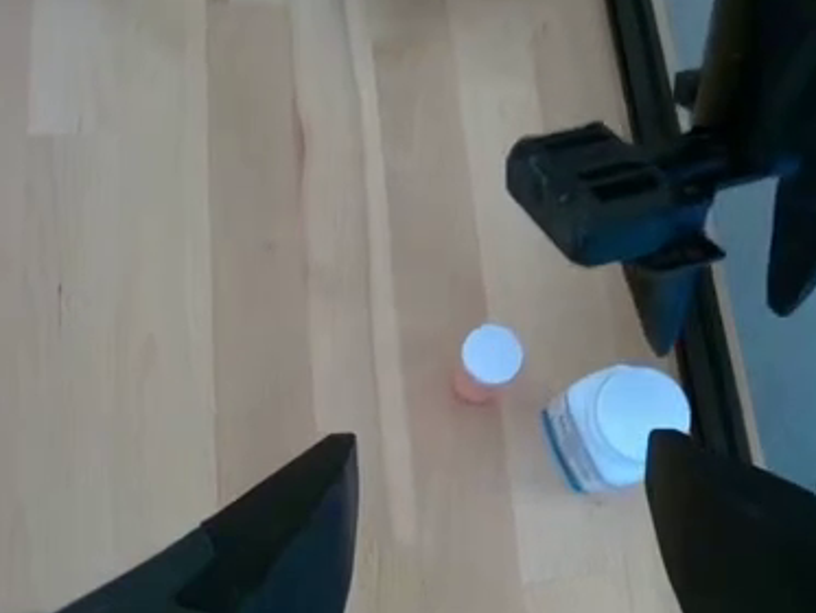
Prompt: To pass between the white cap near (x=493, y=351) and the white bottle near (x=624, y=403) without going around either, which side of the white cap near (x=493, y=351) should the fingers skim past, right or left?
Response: right

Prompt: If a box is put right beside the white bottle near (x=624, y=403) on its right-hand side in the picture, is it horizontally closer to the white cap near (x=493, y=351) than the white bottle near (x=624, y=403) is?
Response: no

